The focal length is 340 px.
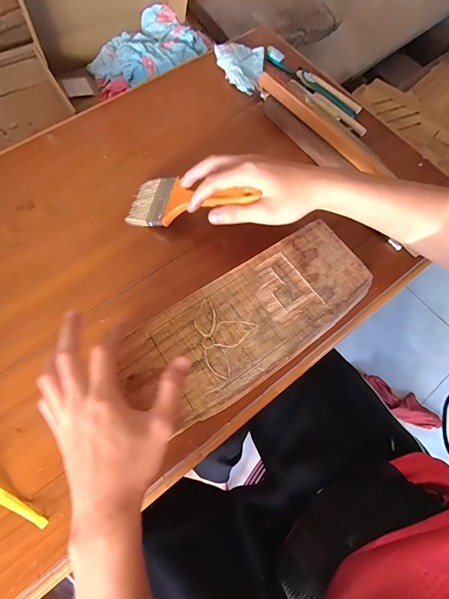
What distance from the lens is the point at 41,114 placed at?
0.69 m

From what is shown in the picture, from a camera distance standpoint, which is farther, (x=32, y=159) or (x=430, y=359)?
(x=430, y=359)

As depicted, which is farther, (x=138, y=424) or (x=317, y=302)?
(x=317, y=302)

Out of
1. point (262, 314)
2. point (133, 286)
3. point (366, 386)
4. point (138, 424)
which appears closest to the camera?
point (138, 424)

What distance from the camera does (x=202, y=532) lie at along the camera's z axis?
464mm

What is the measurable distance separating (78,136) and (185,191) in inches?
8.28

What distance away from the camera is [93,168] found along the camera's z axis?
0.49m

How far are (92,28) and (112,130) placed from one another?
39.0 centimetres

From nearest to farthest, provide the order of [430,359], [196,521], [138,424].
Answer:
[138,424]
[196,521]
[430,359]

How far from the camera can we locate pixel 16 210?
0.46m

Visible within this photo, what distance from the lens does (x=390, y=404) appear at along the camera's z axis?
1.02 meters

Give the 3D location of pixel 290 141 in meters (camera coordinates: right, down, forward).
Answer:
(0.100, -0.240, 0.514)

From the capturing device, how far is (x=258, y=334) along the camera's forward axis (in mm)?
364

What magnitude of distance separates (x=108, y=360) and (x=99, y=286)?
15.0 centimetres

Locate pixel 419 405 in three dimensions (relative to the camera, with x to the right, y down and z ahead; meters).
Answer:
(0.602, 0.327, 1.046)

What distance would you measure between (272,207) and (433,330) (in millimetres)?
984

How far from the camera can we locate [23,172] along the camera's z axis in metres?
0.48

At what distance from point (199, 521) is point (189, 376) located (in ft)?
0.86

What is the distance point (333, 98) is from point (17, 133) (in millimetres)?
606

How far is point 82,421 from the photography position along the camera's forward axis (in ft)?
0.92

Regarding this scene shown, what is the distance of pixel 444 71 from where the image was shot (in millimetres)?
952

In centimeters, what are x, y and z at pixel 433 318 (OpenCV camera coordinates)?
(70.8, 6.3, 114.2)
